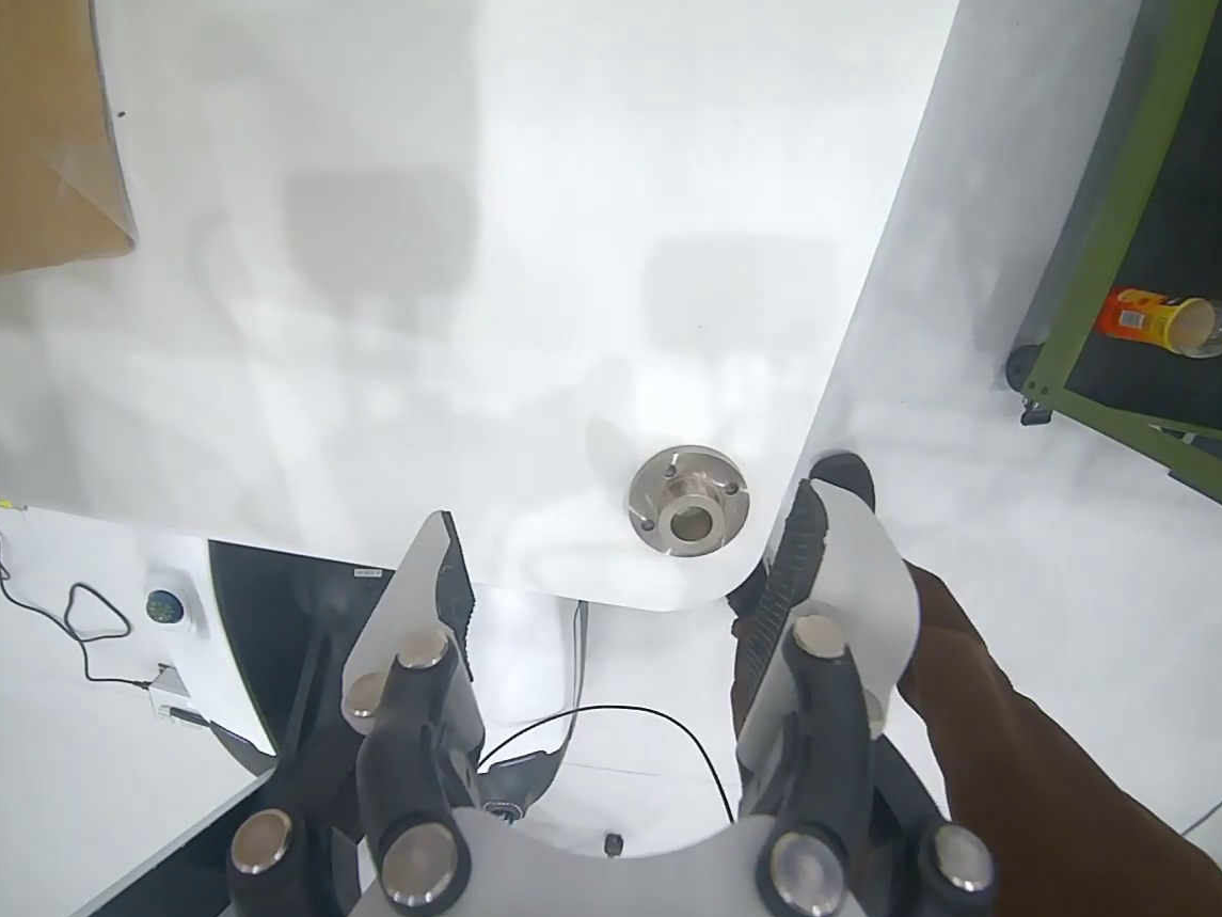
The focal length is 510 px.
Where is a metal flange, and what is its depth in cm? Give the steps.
Pixel: (689, 502)
Edges: (627, 502), (749, 502)
Size in the image = 749 - 627 = 122 px
Physical size ≈ 5.7 cm
Distance from the camera = focal length × physical size / size in the image = 510 × 5.7 / 122 = 23.8 cm
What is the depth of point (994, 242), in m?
0.74
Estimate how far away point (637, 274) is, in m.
0.20
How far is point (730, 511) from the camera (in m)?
0.24
